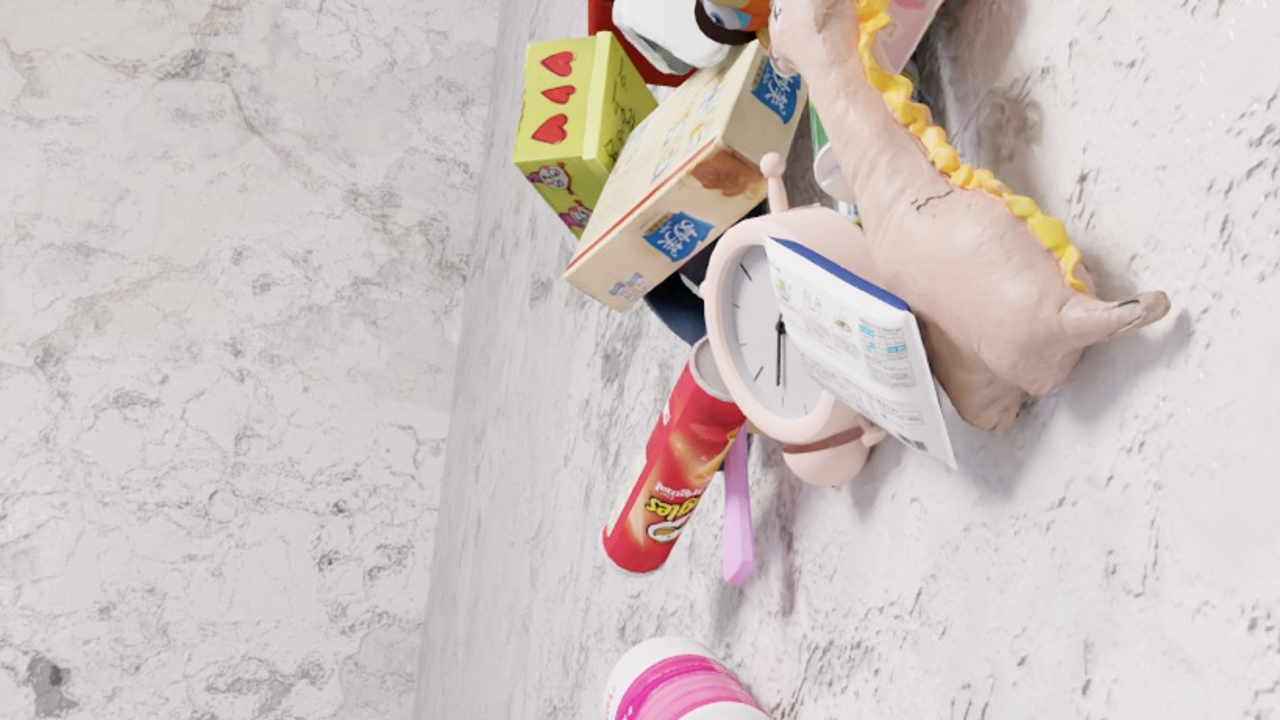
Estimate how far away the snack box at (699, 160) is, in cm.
102.9
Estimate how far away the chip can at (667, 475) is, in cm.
93.8
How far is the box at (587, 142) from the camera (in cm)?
121.6
